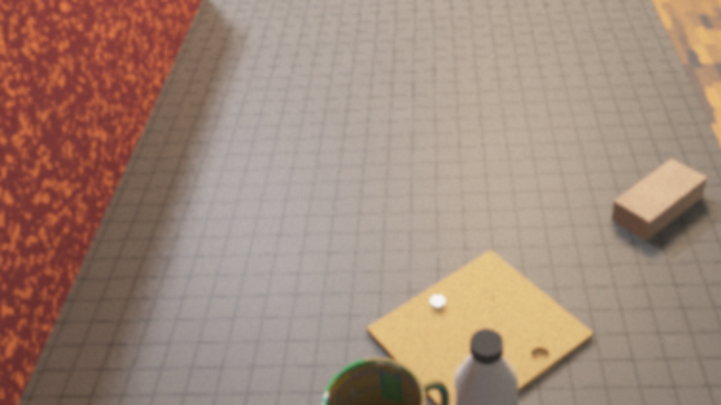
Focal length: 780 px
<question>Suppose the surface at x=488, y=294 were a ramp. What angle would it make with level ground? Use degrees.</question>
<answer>approximately 0 deg</answer>
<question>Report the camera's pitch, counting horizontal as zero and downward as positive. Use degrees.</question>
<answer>approximately 42 deg</answer>
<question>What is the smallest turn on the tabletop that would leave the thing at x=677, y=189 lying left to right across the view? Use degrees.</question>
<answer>approximately 38 deg</answer>
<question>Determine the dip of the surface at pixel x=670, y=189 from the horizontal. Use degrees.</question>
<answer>approximately 1 deg</answer>
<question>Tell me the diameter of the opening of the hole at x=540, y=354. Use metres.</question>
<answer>approximately 0.02 m</answer>
